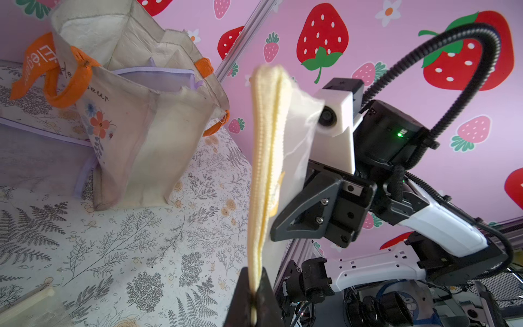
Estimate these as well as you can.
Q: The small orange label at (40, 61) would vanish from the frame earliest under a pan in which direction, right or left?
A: Right
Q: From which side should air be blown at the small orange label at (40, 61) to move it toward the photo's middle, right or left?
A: Left
